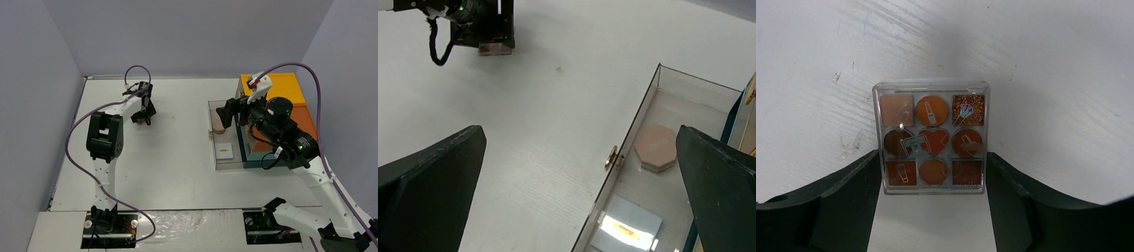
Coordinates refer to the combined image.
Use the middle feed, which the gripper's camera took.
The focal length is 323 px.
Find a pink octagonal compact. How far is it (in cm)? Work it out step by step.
Position in the image: (653, 147)
Edges: (653, 125), (656, 172)
Size in the image = sqrt((656 - 653)^2 + (172 - 125)^2) = 47 px
Physical size: about 7.0 cm
Distance = focal length * physical size / size in the image = 323 * 7.0 / 47 = 48.1 cm
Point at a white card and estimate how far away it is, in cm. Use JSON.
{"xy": [626, 233], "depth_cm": 44.7}
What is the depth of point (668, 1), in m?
0.658
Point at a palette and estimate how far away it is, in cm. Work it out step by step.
Position in the image: (493, 48)
Edges: (478, 49), (512, 49)
Size in the image = 512 - 478 = 34 px
Physical size: about 6.5 cm
Distance = focal length * physical size / size in the image = 323 * 6.5 / 34 = 61.8 cm
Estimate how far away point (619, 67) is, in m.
0.587
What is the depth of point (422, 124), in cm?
56.9
